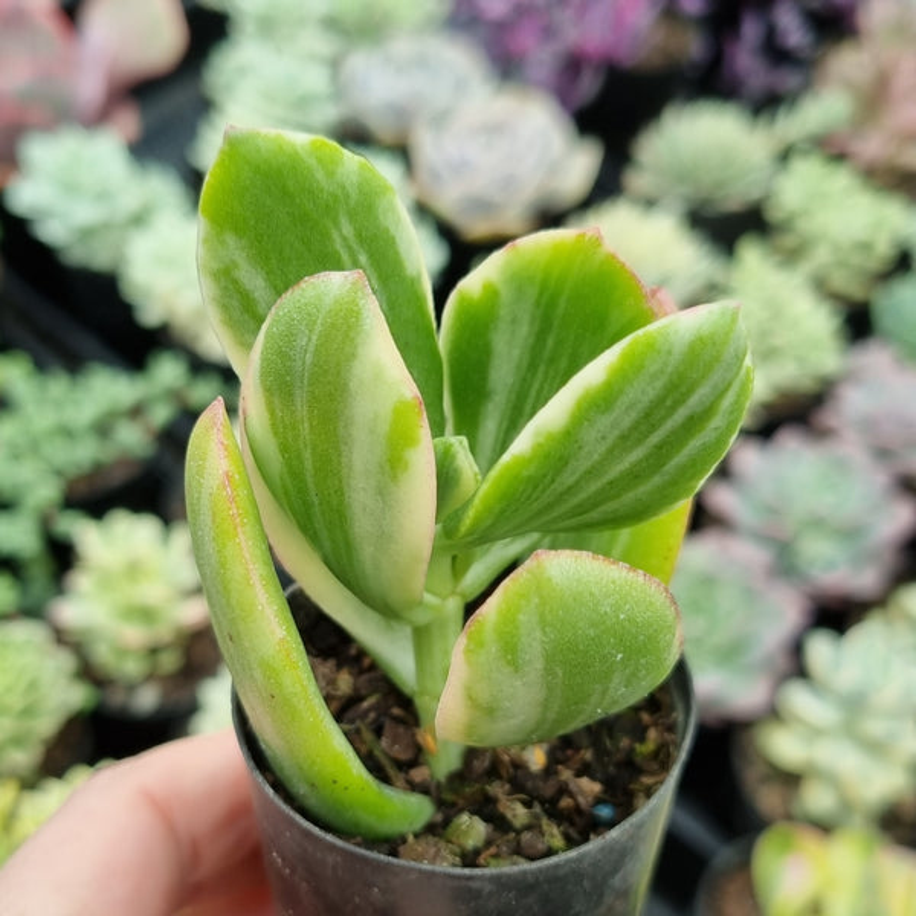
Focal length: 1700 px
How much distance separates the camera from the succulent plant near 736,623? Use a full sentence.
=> The camera sees the succulent plant near 736,623 at a depth of 407 mm.
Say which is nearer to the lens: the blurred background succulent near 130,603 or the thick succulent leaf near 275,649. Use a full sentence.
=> Of the thick succulent leaf near 275,649 and the blurred background succulent near 130,603, the one nearer the lens is the thick succulent leaf.
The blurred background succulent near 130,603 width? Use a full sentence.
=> Measured across, the blurred background succulent near 130,603 comes to 49 mm.
